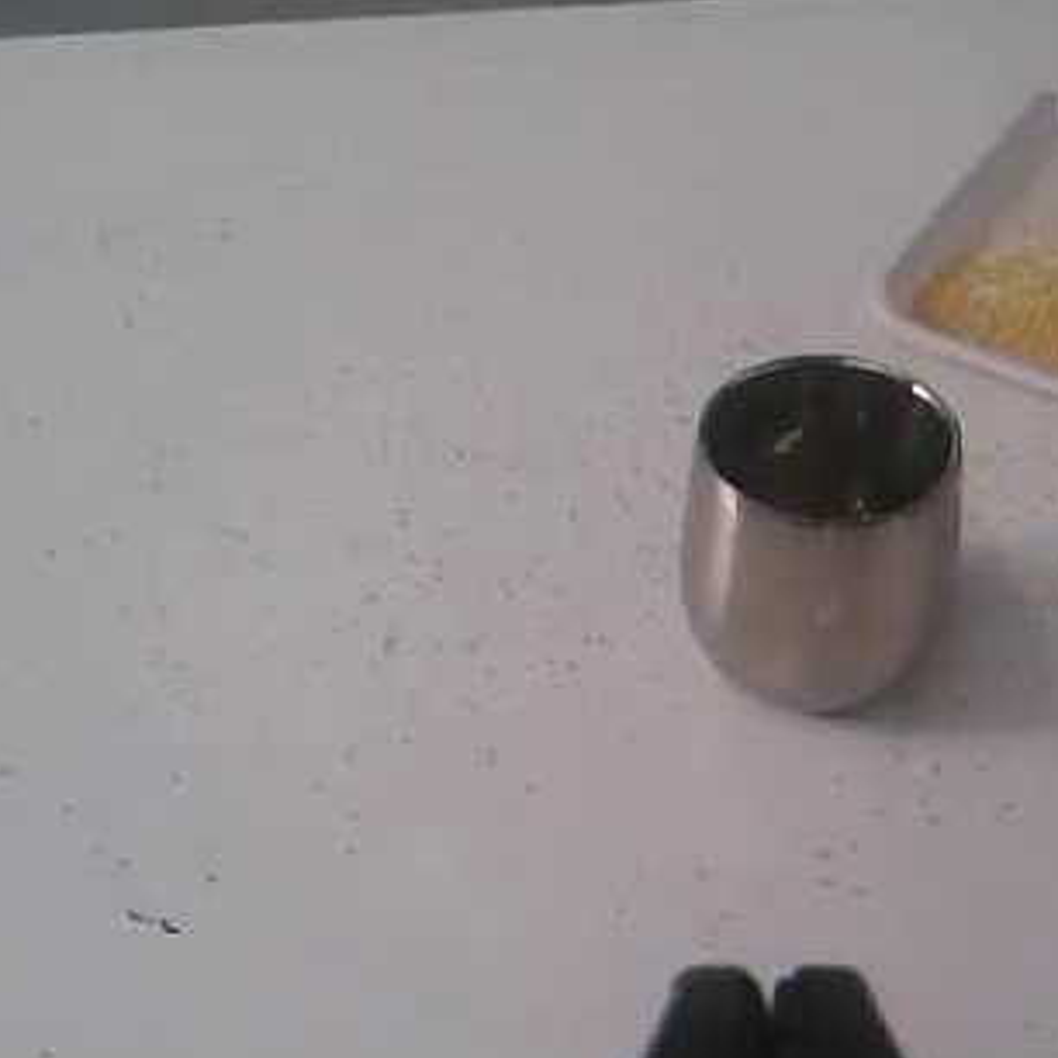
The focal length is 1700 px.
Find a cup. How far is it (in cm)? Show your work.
Pixel: (828, 458)
Edges: (821, 357), (821, 710)
Apparent size = 710 - 357 = 353 px
True size ~ 9.4 cm
Depth = focal length * true size / apparent size = 1700 * 9.4 / 353 = 45.3 cm
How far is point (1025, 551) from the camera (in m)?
0.519
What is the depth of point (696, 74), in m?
0.717
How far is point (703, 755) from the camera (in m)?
0.453
